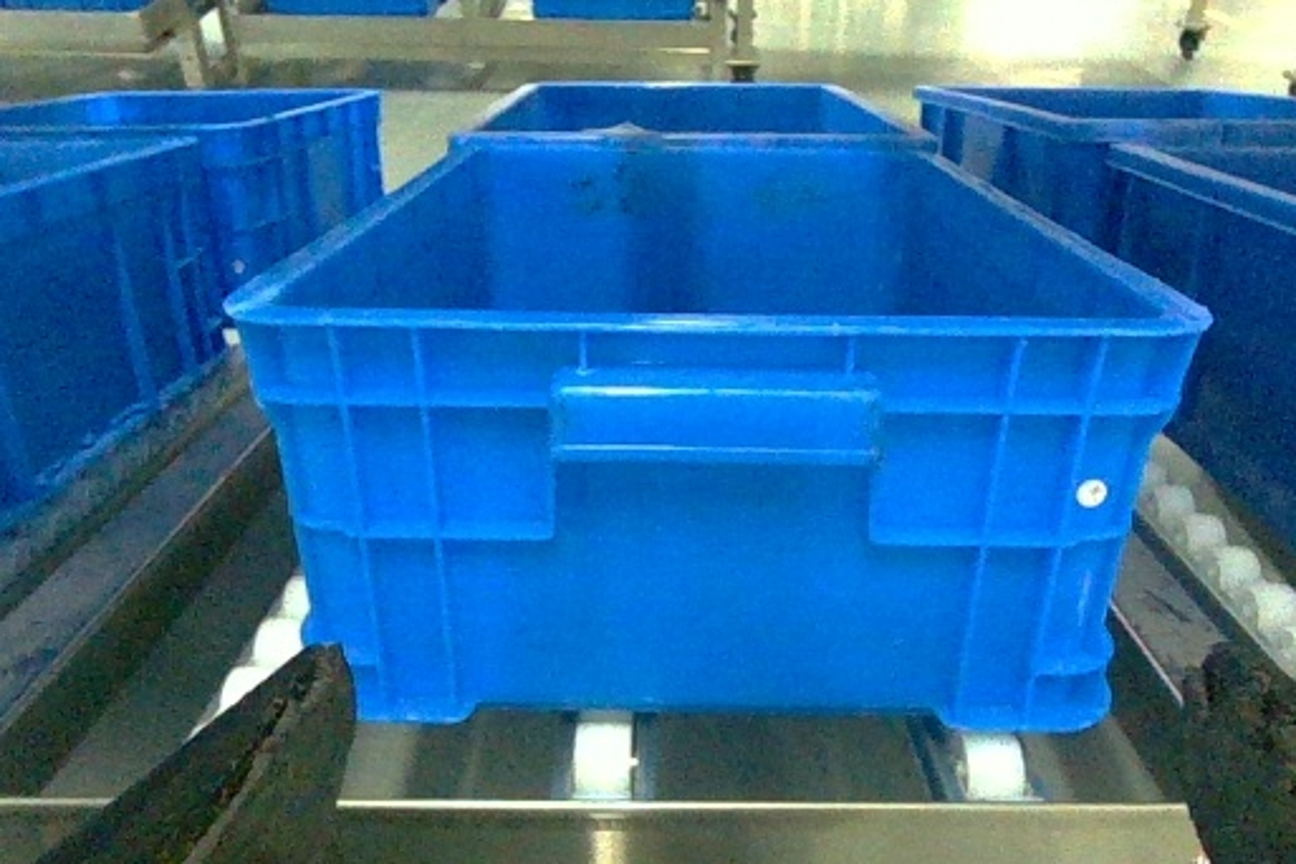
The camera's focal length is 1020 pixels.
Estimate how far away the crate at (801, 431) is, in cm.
34.0
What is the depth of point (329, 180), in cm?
94.1
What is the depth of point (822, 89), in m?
1.070
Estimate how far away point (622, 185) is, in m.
0.710
